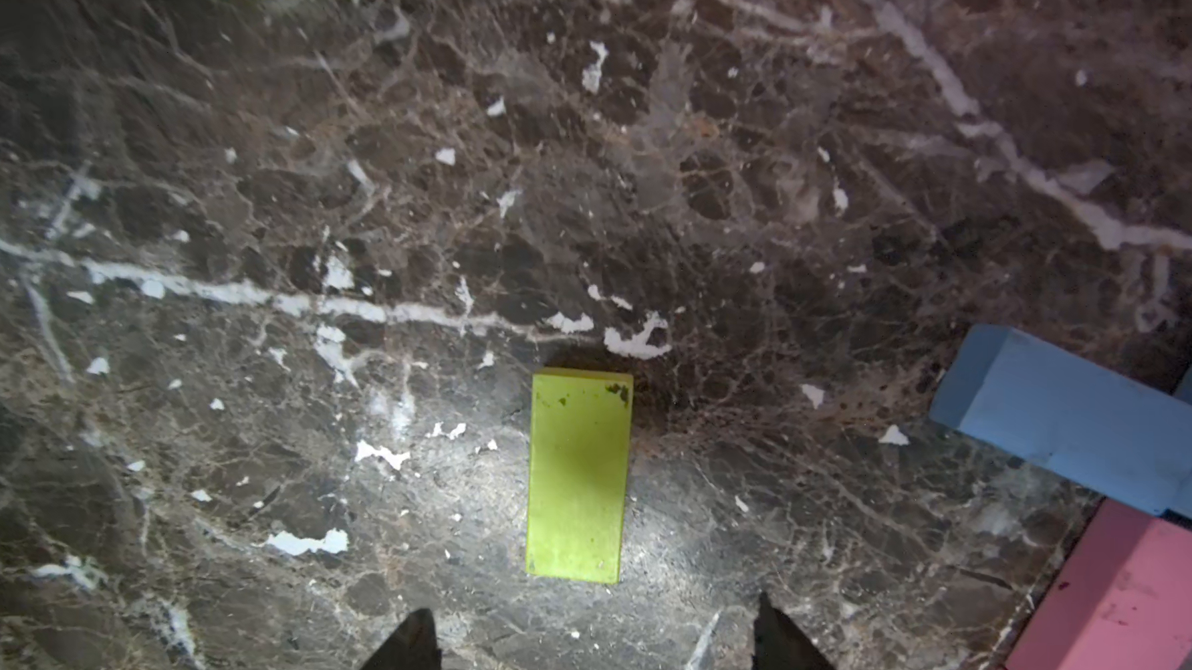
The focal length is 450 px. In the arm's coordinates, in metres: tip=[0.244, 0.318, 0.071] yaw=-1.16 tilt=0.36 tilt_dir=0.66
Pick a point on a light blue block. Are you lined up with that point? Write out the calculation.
Light blue block: at (1067, 427)
Spot straight below the gripper: (606, 537)
Offset right in the picture ≈ 0.125 m
Offset up in the picture ≈ 0.035 m
Picture right, in the arm's axes = (cos(yaw), sin(yaw)) = (cos(-1.16), sin(-1.16)) = (0.399, -0.917)
Picture up, in the arm's axes = (-sin(yaw), cos(yaw)) = (0.917, 0.399)
Move = offset right · picture right + offset up · picture up = 0.125 · (0.399, -0.917) + 0.035 · (0.917, 0.399) = (0.082, -0.101) m
New position = tip + move = (0.244, 0.318) + (0.082, -0.101) = (0.326, 0.217) m
Distance to move = √(0.082² + (-0.101)²) = 0.130 m
Lined up (within 0.02 m)? 0.130 ≥ 0.02, so no
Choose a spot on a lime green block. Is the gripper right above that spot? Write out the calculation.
Lime green block: at (578, 474)
Spot straight below the gripper: (606, 537)
Offset right in the picture ≈ -0.009 m
Offset up in the picture ≈ 0.018 m
Picture right, in the arm's axes = (cos(yaw), sin(yaw)) = (cos(-1.16), sin(-1.16)) = (0.399, -0.917)
Picture up, in the arm's axes = (-sin(yaw), cos(yaw)) = (0.917, 0.399)
Move = offset right · picture right + offset up · picture up = -0.009 · (0.399, -0.917) + 0.018 · (0.917, 0.399) = (0.013, 0.015) m
New position = tip + move = (0.244, 0.318) + (0.013, 0.015) = (0.257, 0.333) m
Distance to move = √(0.013² + 0.015²) = 0.01985 m
Lined up (within 0.02 m)? 0.01985 < 0.02, so yes
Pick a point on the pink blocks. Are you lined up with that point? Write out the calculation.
Pink blocks: at (1123, 606)
Spot straight below the gripper: (606, 537)
Offset right in the picture ≈ 0.149 m
Offset up in the picture ≈ -0.014 m
Picture right, in the arm's axes = (cos(yaw), sin(yaw)) = (cos(-1.16), sin(-1.16)) = (0.399, -0.917)
Picture up, in the arm's axes = (-sin(yaw), cos(yaw)) = (0.917, 0.399)
Move = offset right · picture right + offset up · picture up = 0.149 · (0.399, -0.917) + (-0.014) · (0.917, 0.399) = (0.047, -0.142) m
New position = tip + move = (0.244, 0.318) + (0.047, -0.142) = (0.291, 0.176) m
Distance to move = √(0.047² + (-0.142)²) = 0.150 m
Lined up (within 0.02 m)? 0.150 ≥ 0.02, so no
